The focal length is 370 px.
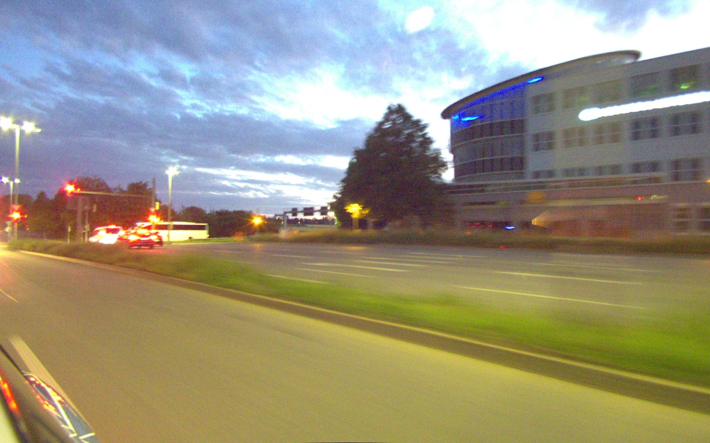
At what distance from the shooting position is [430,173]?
110ft

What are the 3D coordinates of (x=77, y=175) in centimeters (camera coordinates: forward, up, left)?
(7862, 939, 5795)

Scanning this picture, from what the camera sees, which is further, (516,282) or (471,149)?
(471,149)

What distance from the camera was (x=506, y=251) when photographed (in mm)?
19302

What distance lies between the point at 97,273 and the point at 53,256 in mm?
9490

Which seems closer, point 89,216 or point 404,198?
point 404,198

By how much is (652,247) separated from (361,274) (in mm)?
14113

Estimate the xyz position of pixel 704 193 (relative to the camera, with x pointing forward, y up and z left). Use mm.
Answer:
(25072, 1760, -24104)

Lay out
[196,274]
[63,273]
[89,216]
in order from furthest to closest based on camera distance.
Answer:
[89,216]
[63,273]
[196,274]

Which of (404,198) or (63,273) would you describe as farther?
(404,198)

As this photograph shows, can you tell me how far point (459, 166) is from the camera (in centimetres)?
4260

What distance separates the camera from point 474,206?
3559 centimetres

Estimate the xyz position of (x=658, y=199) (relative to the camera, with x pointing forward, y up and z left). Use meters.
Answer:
(26.78, 1.44, -22.42)

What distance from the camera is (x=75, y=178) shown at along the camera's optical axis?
78.6 metres

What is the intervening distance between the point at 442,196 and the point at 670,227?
1732cm

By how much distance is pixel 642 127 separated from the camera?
115ft

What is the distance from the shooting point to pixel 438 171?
33757 mm

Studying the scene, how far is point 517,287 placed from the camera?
8.51 meters

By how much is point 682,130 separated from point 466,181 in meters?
17.1

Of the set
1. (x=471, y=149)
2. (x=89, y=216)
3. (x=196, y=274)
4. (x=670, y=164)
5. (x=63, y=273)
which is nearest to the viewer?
(x=196, y=274)

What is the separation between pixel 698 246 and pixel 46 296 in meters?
22.3

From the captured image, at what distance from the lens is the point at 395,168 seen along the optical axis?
33.3m

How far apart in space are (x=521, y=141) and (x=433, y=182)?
14040mm
